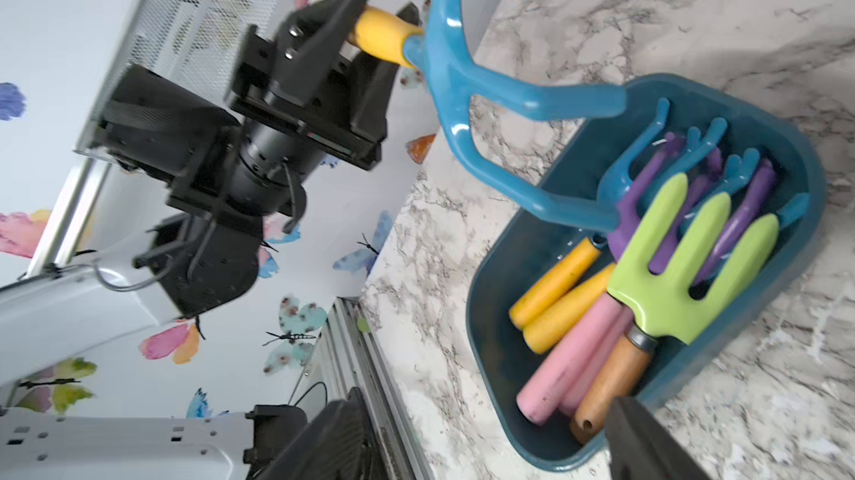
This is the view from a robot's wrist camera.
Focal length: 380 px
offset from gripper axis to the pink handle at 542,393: 4.9 cm right, 14.3 cm down.
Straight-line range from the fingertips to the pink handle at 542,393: 19.7 cm.
